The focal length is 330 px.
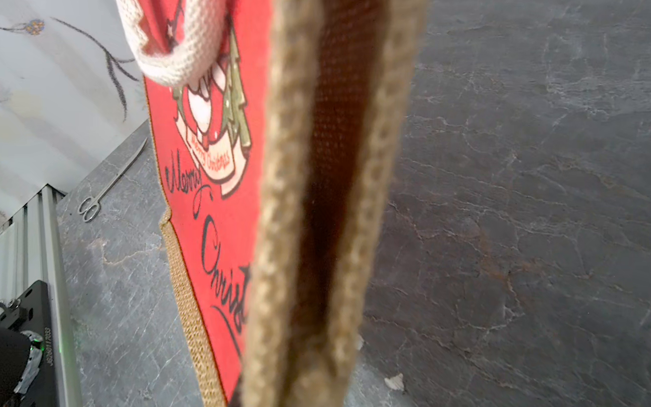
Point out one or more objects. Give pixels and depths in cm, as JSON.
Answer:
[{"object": "rail", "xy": [49, 275], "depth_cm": 37.8}]

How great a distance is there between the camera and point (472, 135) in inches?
10.98

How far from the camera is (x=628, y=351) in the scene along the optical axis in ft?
0.616

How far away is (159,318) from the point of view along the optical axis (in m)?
0.292

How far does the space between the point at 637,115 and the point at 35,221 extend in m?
0.687

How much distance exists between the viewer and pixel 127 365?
27.9 centimetres

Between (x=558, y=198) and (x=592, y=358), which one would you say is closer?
(x=592, y=358)

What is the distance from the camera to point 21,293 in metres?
0.378

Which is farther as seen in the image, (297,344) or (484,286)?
(484,286)

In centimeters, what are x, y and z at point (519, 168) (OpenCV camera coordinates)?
(13.1, -2.3, 25.2)

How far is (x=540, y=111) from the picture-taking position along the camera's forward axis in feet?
0.887

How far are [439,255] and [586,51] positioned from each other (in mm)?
194

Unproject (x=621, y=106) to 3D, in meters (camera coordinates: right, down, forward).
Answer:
(0.194, -0.062, 0.252)

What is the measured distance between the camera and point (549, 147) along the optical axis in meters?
0.254

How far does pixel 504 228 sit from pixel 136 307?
315 mm

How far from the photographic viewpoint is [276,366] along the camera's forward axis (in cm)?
5.9

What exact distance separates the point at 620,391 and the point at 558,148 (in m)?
0.136

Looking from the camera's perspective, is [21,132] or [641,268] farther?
[21,132]
